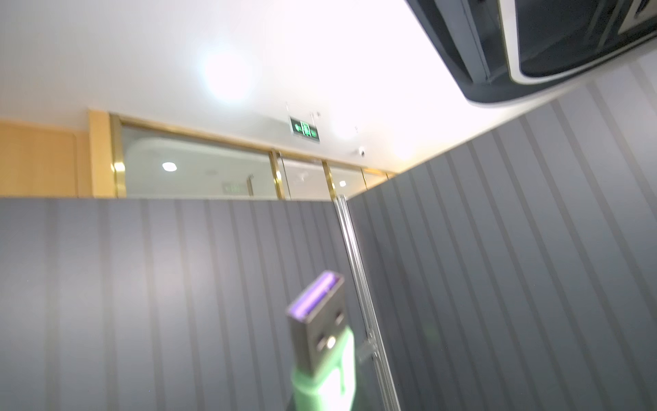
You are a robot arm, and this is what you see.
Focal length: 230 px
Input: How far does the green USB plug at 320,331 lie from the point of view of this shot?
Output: 7 centimeters
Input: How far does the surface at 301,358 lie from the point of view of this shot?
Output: 7 centimeters
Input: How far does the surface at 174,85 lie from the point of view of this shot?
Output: 149 centimeters
